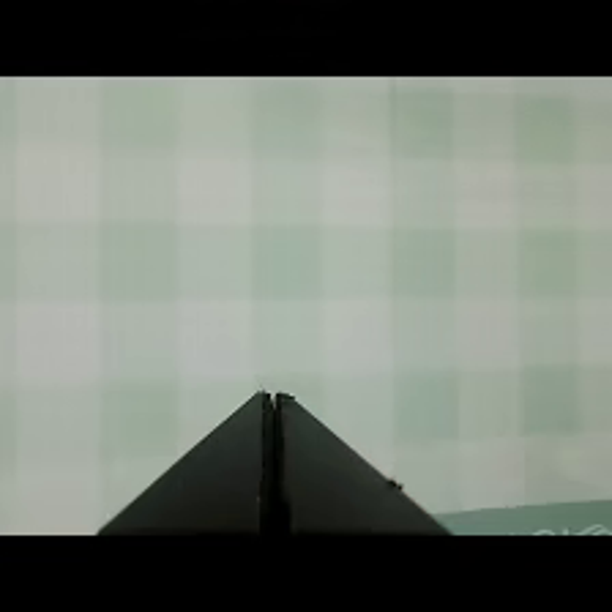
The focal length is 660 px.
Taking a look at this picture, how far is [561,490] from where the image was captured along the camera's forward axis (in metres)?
0.375

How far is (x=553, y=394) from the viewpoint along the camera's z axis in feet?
1.225

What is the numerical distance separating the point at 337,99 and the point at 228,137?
0.063m

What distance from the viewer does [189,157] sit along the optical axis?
333 millimetres

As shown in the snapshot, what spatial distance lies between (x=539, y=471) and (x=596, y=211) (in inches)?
6.06

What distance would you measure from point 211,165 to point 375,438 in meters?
0.167

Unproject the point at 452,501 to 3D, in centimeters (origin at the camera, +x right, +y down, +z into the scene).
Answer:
(9.1, 10.1, 35.9)

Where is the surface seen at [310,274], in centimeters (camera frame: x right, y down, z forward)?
(1.3, -2.2, 34.5)

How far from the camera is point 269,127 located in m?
0.341

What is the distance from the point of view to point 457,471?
361 millimetres

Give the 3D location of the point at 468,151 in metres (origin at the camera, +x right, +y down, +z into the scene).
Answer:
(0.102, -0.092, 0.365)

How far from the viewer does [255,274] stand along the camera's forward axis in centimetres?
33.9

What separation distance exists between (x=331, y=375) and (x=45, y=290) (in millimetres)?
150

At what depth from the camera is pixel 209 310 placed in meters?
0.333

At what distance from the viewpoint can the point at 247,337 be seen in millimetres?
337

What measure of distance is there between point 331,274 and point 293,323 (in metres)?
0.033

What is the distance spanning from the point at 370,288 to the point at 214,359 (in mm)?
91

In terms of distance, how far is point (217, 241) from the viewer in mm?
335
